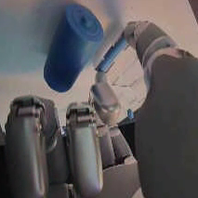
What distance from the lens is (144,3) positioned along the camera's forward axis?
102mm

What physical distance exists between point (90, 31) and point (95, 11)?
0.079 feet

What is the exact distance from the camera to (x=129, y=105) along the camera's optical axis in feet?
1.128

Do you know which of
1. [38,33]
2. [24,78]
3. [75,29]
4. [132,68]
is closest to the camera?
[75,29]

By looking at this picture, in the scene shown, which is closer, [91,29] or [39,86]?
[91,29]

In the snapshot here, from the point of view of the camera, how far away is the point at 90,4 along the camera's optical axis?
0.309 ft

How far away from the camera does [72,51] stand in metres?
0.089

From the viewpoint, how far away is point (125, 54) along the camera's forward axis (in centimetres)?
15.0

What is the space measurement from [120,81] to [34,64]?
0.129m

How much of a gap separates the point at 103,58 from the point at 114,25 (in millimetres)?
34

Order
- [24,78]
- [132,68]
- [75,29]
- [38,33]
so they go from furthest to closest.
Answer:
[132,68] > [24,78] > [38,33] > [75,29]

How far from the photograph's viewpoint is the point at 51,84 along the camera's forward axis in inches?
4.53

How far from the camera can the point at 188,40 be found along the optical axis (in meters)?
0.164

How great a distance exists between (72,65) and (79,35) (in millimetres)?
24

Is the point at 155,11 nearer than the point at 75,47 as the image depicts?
No

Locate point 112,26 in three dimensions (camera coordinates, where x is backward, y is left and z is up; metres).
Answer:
(-0.117, -0.011, 0.058)

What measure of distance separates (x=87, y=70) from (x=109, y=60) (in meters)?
0.031

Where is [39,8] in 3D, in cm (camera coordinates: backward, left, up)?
(-8.6, 5.0, 5.4)

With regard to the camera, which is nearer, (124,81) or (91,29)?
(91,29)

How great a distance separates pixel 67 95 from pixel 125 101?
169mm

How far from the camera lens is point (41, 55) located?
0.398 feet

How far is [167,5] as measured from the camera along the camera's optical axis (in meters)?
0.106

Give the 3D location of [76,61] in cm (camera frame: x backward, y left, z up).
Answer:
(-9.7, 1.8, 2.3)
